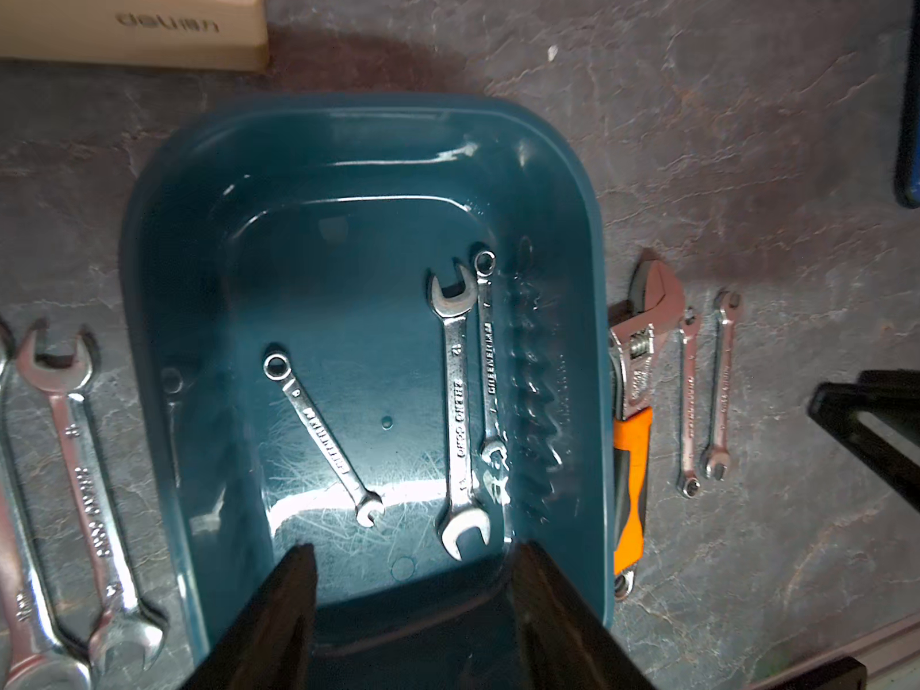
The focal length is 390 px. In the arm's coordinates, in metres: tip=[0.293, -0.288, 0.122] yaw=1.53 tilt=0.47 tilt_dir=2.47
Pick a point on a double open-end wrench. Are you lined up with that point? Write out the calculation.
Double open-end wrench: pixel (457, 412)
Going straight down, the gripper lands at: (354, 428)
Offset right in the picture ~ 0.055 m
Offset up in the picture ~ 0.004 m
Picture right, in the arm's axes = (cos(yaw), sin(yaw)) = (cos(1.53), sin(1.53)) = (0.041, 0.999)
Picture up, in the arm's axes = (-sin(yaw), cos(yaw)) = (-0.999, 0.041)
Move = offset right * picture right + offset up * picture up = 0.055 * (0.041, 0.999) + 0.004 * (-0.999, 0.041) = (-0.002, 0.055) m
Goal = tip + move = (0.293, -0.288) + (-0.002, 0.055) = (0.291, -0.233) m
Distance to move = sqrt((-0.002)**2 + 0.055**2) = 0.055 m
Lined up (within 0.02 m)? 0.055 >= 0.02, so no
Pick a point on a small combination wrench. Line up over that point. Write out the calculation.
Small combination wrench: pixel (325, 438)
Going straight down, the gripper lands at: (354, 428)
Offset right in the picture ~ -0.015 m
Offset up in the picture ~ -0.003 m
Picture right, in the arm's axes = (cos(yaw), sin(yaw)) = (cos(1.53), sin(1.53)) = (0.041, 0.999)
Picture up, in the arm's axes = (-sin(yaw), cos(yaw)) = (-0.999, 0.041)
Move = offset right * picture right + offset up * picture up = -0.015 * (0.041, 0.999) + (-0.003) * (-0.999, 0.041) = (0.002, -0.015) m
Goal = tip + move = (0.293, -0.288) + (0.002, -0.015) = (0.295, -0.303) m
Distance to move = sqrt(0.002**2 + (-0.015)**2) = 0.015 m
Lined up to begin with (within 0.02 m)? 0.015 < 0.02, so yes
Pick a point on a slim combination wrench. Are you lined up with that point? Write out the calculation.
Slim combination wrench: pixel (489, 357)
Going straight down, the gripper lands at: (354, 428)
Offset right in the picture ~ 0.074 m
Offset up in the picture ~ 0.031 m
Picture right, in the arm's axes = (cos(yaw), sin(yaw)) = (cos(1.53), sin(1.53)) = (0.041, 0.999)
Picture up, in the arm's axes = (-sin(yaw), cos(yaw)) = (-0.999, 0.041)
Move = offset right * picture right + offset up * picture up = 0.074 * (0.041, 0.999) + 0.031 * (-0.999, 0.041) = (-0.028, 0.075) m
Goal = tip + move = (0.293, -0.288) + (-0.028, 0.075) = (0.265, -0.213) m
Distance to move = sqrt((-0.028)**2 + 0.075**2) = 0.080 m
Lined up (within 0.02 m)? 0.080 >= 0.02, so no
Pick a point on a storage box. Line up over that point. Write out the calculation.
Storage box: pixel (592, 240)
Going straight down, the gripper lands at: (354, 428)
Offset right in the picture ~ 0.085 m
Offset up in the picture ~ 0.082 m
Picture right, in the arm's axes = (cos(yaw), sin(yaw)) = (cos(1.53), sin(1.53)) = (0.041, 0.999)
Picture up, in the arm's axes = (-sin(yaw), cos(yaw)) = (-0.999, 0.041)
Move = offset right * picture right + offset up * picture up = 0.085 * (0.041, 0.999) + 0.082 * (-0.999, 0.041) = (-0.078, 0.088) m
Goal = tip + move = (0.293, -0.288) + (-0.078, 0.088) = (0.215, -0.200) m
Distance to move = sqrt((-0.078)**2 + 0.088**2) = 0.118 m
Lined up to begin with (within 0.02 m)? 0.118 >= 0.02, so no
